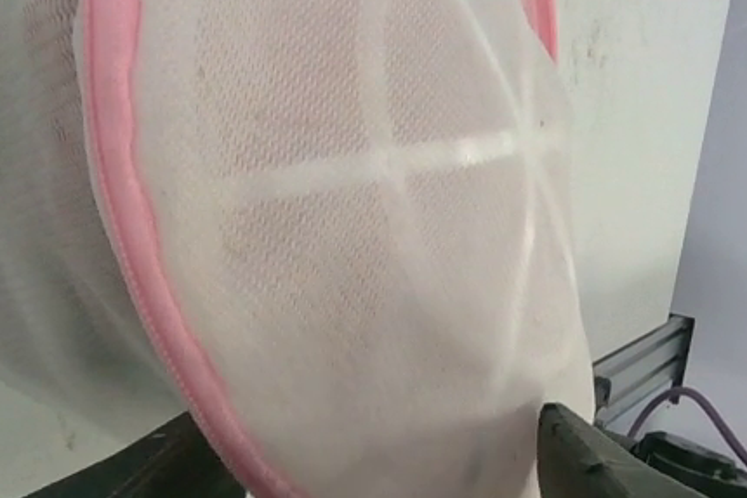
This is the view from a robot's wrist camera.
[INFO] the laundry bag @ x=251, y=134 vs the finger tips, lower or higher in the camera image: Higher
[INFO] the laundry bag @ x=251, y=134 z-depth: 4.1 inches
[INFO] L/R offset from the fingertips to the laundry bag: Left: 0.7 inches
